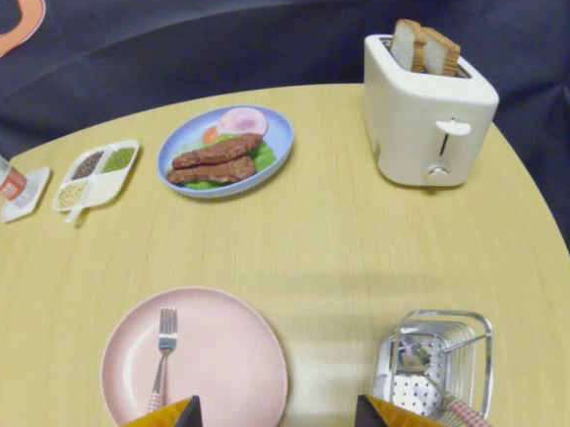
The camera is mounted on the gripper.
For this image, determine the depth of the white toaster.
290 millimetres.
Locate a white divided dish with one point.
[97, 174]
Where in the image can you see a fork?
[164, 353]
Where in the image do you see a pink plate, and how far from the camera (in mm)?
[229, 371], 265 millimetres
